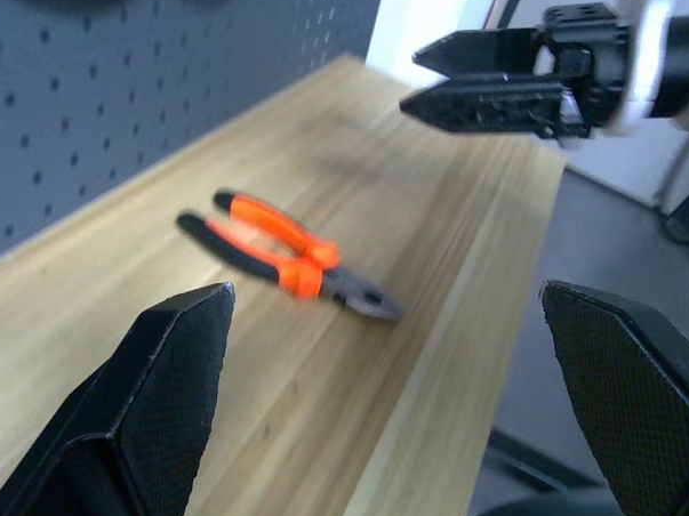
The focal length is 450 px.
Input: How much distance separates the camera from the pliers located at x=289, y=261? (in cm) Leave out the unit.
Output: 28.3
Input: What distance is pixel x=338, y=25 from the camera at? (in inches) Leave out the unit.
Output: 19.0
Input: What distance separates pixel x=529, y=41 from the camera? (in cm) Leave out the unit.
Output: 25.4
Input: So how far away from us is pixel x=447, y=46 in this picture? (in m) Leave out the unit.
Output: 0.281
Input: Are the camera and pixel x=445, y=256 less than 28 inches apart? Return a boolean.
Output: True
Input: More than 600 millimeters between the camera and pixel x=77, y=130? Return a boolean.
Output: False
